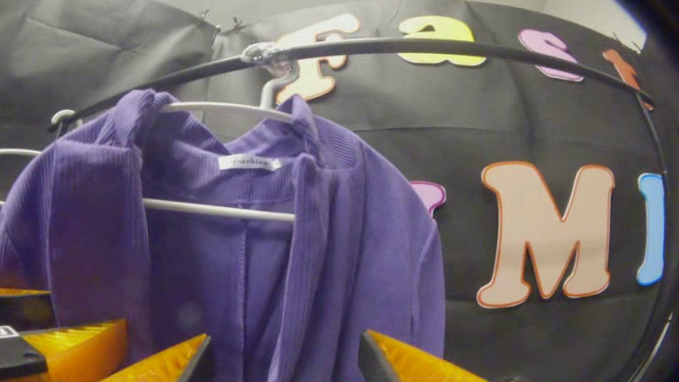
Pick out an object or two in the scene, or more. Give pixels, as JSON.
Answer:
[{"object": "white hanger", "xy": [210, 207]}]

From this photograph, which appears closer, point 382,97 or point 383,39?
point 383,39

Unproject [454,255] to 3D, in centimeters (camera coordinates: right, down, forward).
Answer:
(21.5, 12.4, 48.1)

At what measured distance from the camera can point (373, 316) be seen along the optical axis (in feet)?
0.74

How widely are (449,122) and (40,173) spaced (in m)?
0.64

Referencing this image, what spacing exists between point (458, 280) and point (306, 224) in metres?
0.41

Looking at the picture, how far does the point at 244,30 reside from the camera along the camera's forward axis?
90.5cm

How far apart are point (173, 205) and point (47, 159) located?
104 millimetres

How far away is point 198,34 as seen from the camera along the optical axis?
2.531ft

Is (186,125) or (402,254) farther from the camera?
(402,254)

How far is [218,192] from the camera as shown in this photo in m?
0.19

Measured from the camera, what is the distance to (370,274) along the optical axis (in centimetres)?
23.7

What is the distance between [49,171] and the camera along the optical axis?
0.11m

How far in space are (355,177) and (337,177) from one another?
22 mm

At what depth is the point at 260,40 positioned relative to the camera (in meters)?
0.83

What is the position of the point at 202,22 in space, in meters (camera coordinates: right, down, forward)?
(-0.459, -0.741, 0.810)

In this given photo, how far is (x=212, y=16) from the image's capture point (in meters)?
0.87

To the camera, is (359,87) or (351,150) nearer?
(351,150)
